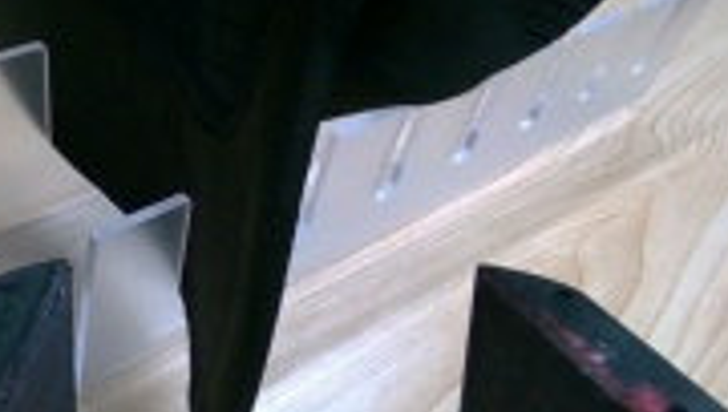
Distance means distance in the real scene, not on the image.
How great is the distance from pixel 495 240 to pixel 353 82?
0.737 ft

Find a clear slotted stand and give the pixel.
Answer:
(6, 151)

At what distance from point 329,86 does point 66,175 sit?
0.576 feet

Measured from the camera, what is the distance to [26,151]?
0.243 metres

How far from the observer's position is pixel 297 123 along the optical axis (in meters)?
0.110

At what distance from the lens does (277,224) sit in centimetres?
12.1

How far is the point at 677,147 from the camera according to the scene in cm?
40.8

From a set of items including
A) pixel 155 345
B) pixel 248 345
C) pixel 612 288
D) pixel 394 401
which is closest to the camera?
pixel 248 345

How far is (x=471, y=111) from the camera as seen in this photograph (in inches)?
11.68

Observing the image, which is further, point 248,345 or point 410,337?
point 410,337

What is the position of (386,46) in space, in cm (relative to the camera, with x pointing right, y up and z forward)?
(0.2, 1.8, 10.4)

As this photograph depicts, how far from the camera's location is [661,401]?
0.077m

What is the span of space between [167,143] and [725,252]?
24.6cm

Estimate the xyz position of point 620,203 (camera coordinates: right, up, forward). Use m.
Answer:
(0.097, 0.000, 0.368)

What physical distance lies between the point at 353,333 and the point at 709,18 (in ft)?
1.045

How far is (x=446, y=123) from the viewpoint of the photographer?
0.289 meters

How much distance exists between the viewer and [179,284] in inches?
8.91

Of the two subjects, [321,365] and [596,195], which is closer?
[321,365]
